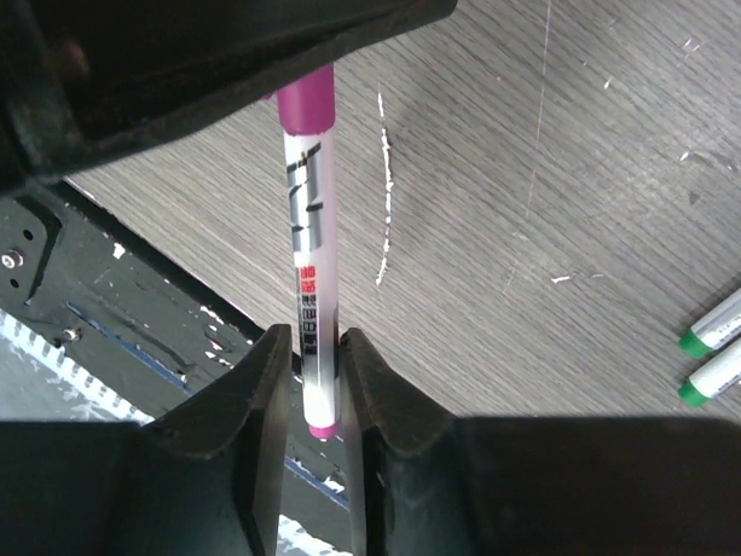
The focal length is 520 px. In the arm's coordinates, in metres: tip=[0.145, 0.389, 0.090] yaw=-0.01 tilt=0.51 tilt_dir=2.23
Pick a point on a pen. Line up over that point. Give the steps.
Pen: at (305, 99)
Where the gripper would land: (376, 232)
Offset right in the image ≈ 0.008 m, after correcting for the viewing angle (in raw pixels, the point is left of the landing spot)
Offset up in the image ≈ 0.069 m
Image right, in the arm's axes = (cos(yaw), sin(yaw)) = (cos(-0.01), sin(-0.01)) = (1.000, -0.010)
Image up, in the arm's axes = (-sin(yaw), cos(yaw)) = (0.010, 1.000)
Move = offset right × image right + offset up × image up = 0.008 × (1.000, -0.010) + 0.069 × (0.010, 1.000) = (0.009, 0.069) m
Goal = tip + move = (0.145, 0.389) + (0.009, 0.069) = (0.154, 0.458) m
Distance to move = √(0.009² + 0.069²) = 0.070 m
Lined up already (within 0.02 m)? 0.070 ≥ 0.02, so no
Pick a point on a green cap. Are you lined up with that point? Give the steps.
Green cap: at (689, 343)
Where the gripper would land: (376, 232)
Offset right in the image ≈ 0.119 m
Offset up in the image ≈ -0.025 m
Image right, in the arm's axes = (cos(yaw), sin(yaw)) = (cos(-0.01), sin(-0.01)) = (1.000, -0.010)
Image up, in the arm's axes = (-sin(yaw), cos(yaw)) = (0.010, 1.000)
Move = offset right × image right + offset up × image up = 0.119 × (1.000, -0.010) + (-0.025) × (0.010, 1.000) = (0.119, -0.026) m
Goal = tip + move = (0.145, 0.389) + (0.119, -0.026) = (0.264, 0.363) m
Distance to move = √(0.119² + (-0.026)²) = 0.122 m
Lined up (within 0.02 m)? 0.122 ≥ 0.02, so no
